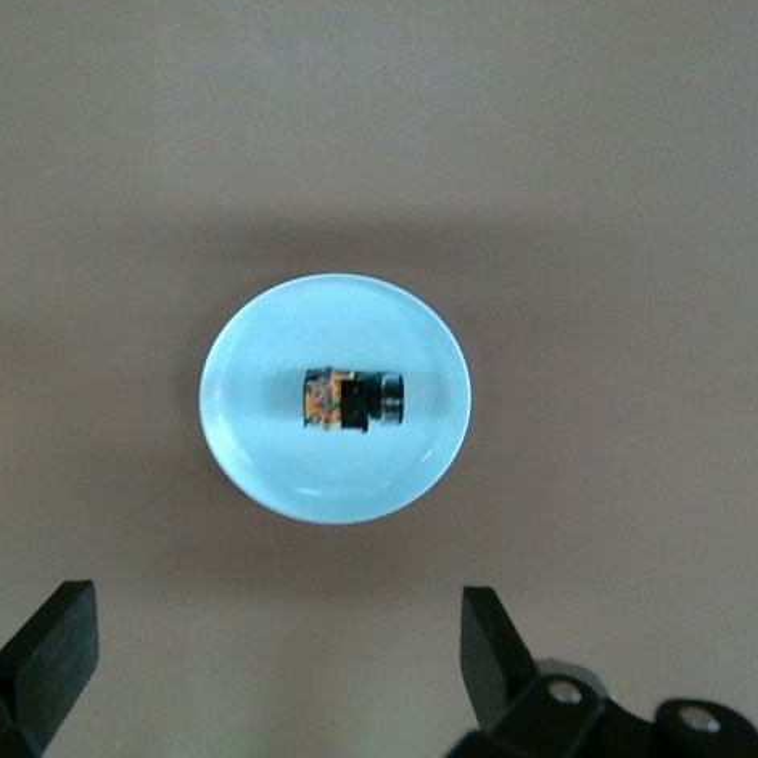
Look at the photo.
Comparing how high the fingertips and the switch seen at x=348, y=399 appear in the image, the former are lower.
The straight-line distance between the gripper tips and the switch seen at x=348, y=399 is 252 mm.
